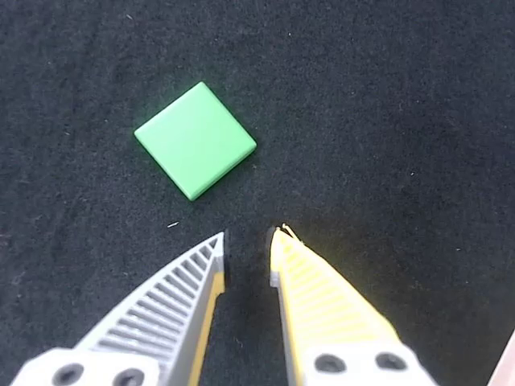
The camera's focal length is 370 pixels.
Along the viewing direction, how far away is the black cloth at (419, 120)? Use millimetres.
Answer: Approximately 158 millimetres
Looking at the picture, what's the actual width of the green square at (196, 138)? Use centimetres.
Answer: Approximately 3.4 centimetres
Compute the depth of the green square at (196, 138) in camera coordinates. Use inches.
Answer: Approximately 5.5 inches
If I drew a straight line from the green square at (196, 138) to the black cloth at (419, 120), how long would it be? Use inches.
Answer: Approximately 3.8 inches
